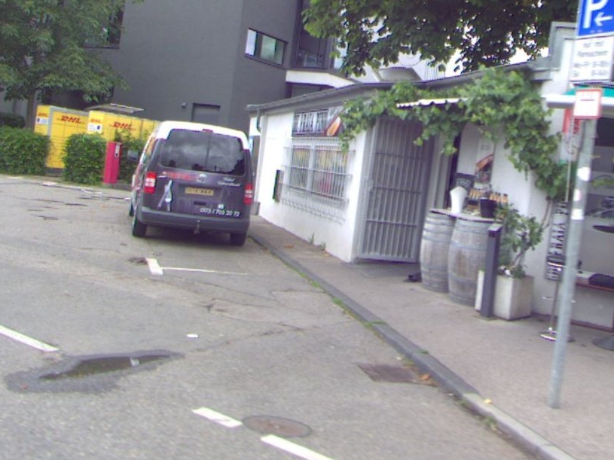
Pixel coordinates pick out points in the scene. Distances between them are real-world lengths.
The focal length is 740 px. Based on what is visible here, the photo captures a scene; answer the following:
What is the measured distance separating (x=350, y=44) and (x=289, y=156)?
4.25 meters

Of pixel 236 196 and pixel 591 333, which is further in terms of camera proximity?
pixel 236 196

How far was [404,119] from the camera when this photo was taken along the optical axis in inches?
387

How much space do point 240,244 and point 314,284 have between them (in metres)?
3.22

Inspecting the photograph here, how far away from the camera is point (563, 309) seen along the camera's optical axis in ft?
26.3

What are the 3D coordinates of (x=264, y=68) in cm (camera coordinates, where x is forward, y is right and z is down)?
(2849, -161, -597)

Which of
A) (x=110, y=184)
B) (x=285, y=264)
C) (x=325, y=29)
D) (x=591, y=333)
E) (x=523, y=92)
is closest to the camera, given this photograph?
(x=591, y=333)

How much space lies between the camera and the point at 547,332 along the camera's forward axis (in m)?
7.41

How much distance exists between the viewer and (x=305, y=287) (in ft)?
29.4

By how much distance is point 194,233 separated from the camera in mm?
13199

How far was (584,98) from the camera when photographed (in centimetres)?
642

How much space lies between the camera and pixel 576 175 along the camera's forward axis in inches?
319

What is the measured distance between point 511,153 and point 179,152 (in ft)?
17.9

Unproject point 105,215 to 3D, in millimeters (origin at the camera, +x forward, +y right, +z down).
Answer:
(14339, -3698, -285)

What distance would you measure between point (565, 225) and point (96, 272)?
5.28m

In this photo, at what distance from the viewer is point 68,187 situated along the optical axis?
20.8m

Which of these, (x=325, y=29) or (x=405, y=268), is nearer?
(x=405, y=268)

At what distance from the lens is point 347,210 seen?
1141cm

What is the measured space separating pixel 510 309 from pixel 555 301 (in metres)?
0.61

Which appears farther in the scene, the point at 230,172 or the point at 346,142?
the point at 230,172

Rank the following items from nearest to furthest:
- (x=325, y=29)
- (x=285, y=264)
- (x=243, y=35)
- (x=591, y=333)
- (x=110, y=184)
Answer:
(x=591, y=333), (x=285, y=264), (x=325, y=29), (x=110, y=184), (x=243, y=35)

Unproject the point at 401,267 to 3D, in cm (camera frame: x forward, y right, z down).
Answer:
(1082, 139, 52)

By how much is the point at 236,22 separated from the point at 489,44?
13810 mm
